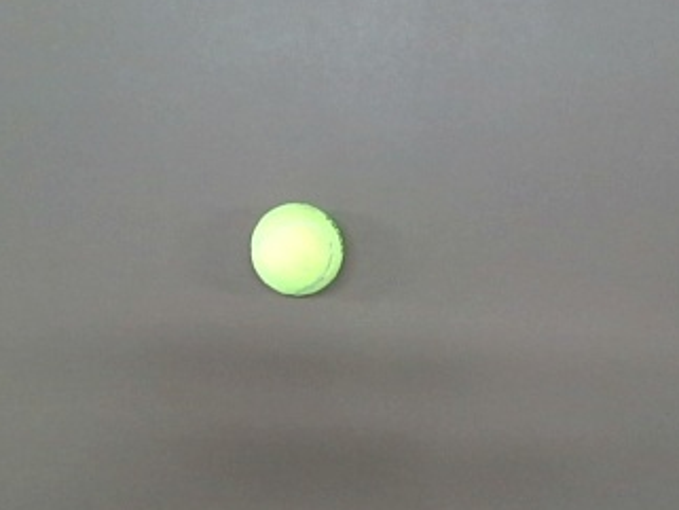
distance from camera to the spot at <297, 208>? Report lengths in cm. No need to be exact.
58
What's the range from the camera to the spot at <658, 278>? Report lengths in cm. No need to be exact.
61
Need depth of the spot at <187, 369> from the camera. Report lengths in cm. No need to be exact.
63
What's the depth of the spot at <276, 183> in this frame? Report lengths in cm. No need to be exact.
61
